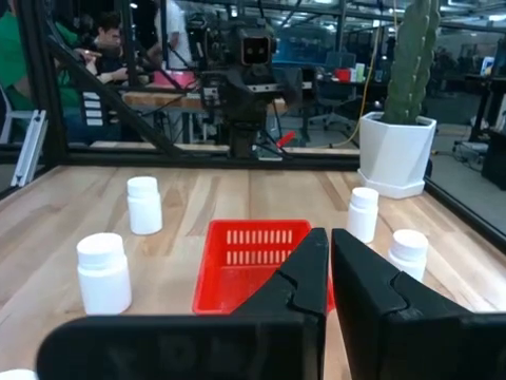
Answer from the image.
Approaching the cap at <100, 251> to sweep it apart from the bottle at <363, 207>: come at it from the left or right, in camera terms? right
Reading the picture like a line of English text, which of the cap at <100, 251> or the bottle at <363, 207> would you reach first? the cap
